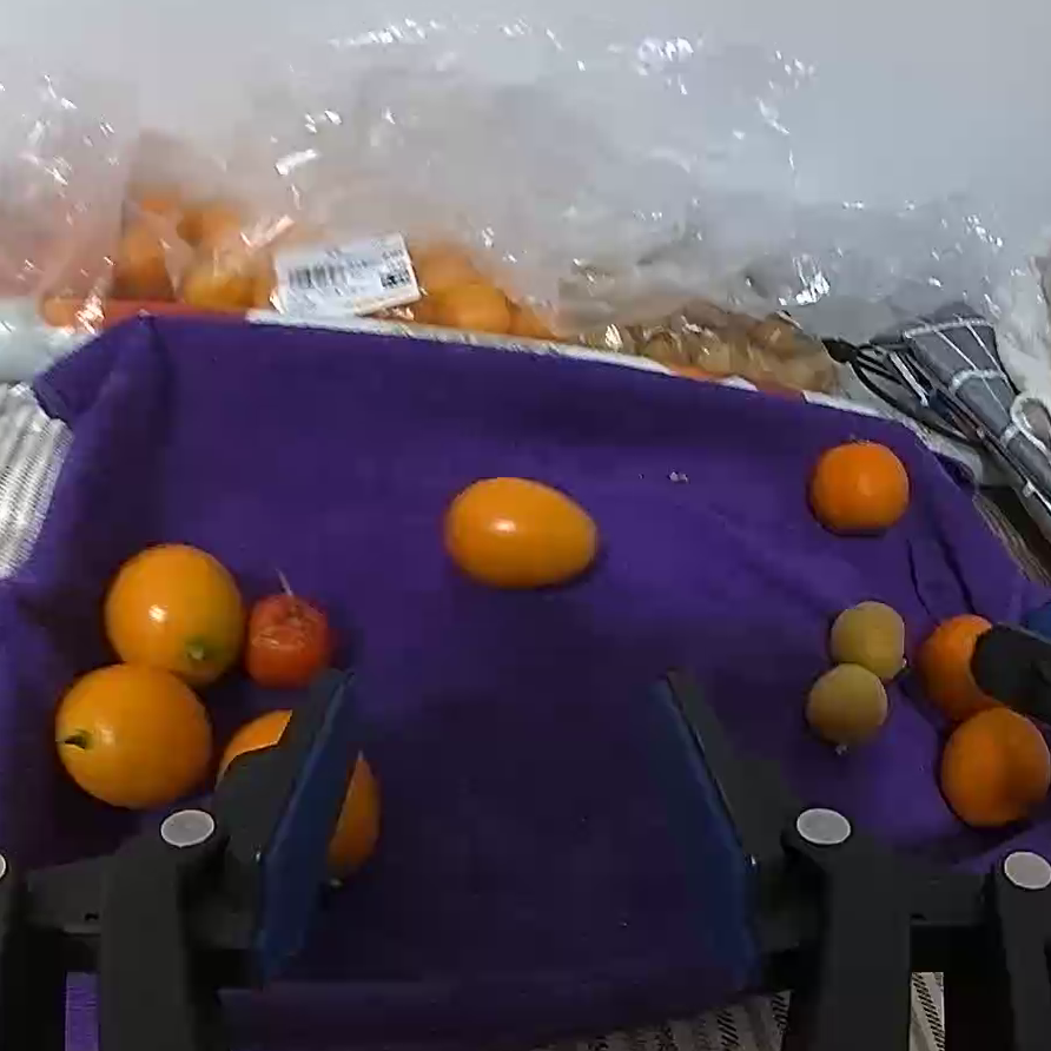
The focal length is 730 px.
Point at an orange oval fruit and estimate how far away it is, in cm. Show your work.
Pixel: (513, 533)
Endpoints: (444, 532), (597, 532)
Size in the image = 597 − 444 = 153 px
Real size ≈ 4.4 cm
Distance = focal length × real size / size in the image = 730 × 4.4 / 153 = 21.0 cm
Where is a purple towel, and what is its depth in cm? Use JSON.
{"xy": [519, 905], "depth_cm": 14.2}
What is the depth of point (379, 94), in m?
0.295
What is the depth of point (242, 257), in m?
0.276
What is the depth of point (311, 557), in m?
0.201
